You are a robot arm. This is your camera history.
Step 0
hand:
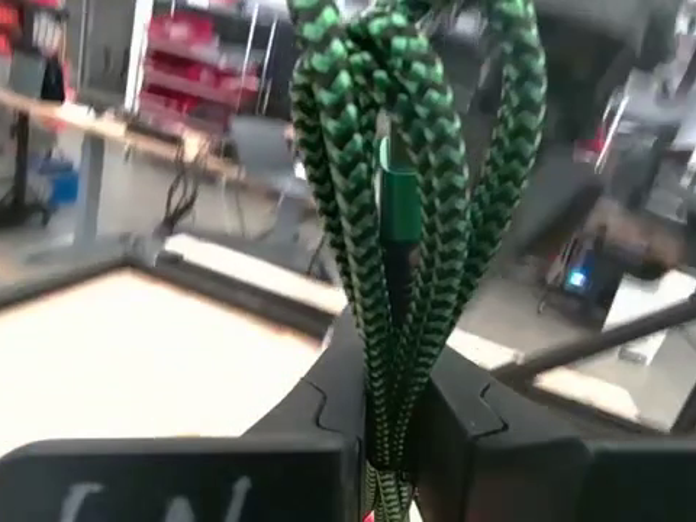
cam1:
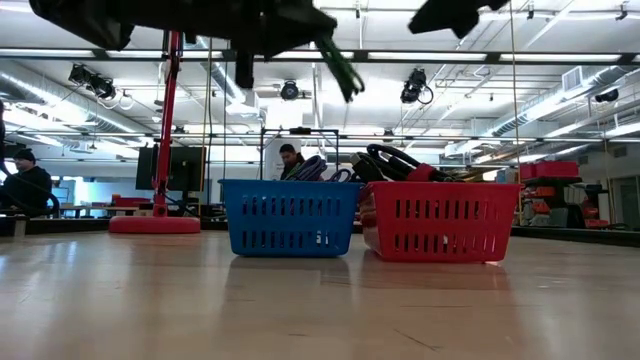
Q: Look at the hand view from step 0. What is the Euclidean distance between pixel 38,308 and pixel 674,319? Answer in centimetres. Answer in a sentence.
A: Taking depth into account, pixel 38,308 and pixel 674,319 are 67.7 cm apart.
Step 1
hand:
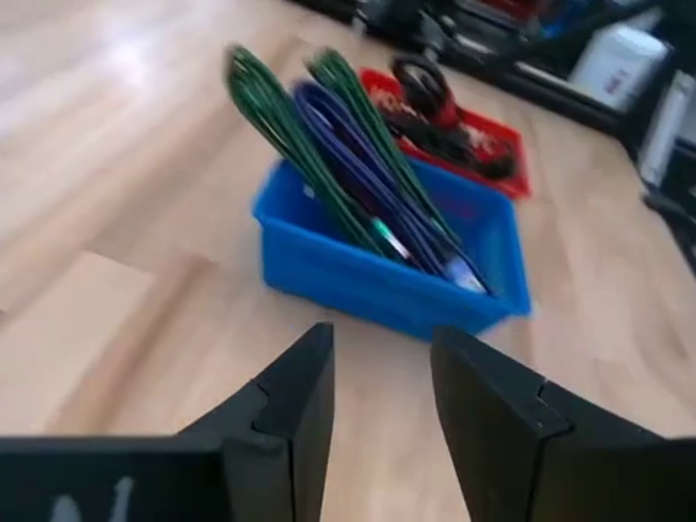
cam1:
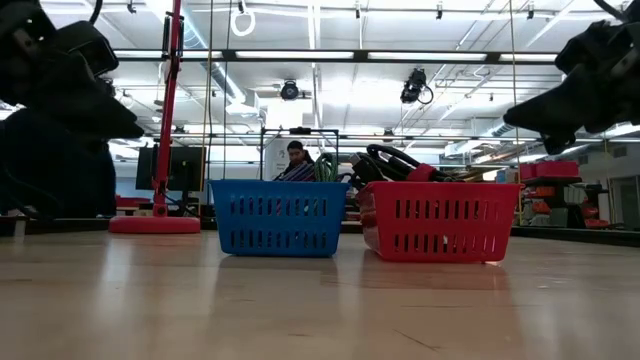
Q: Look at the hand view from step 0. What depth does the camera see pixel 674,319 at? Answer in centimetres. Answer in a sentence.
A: Relative to the camera, pixel 674,319 sits at a depth of 48.1 cm.
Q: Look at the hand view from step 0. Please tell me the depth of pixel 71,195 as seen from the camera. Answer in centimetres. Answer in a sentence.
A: The z-distance from the camera to pixel 71,195 is 327.4 cm.
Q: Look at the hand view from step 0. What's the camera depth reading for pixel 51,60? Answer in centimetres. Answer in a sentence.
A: Measured from the camera, pixel 51,60 is 224.4 cm away.
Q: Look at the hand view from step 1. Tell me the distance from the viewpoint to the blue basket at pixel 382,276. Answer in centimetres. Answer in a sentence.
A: The z-distance from the camera to the blue basket at pixel 382,276 is 24.5 cm.
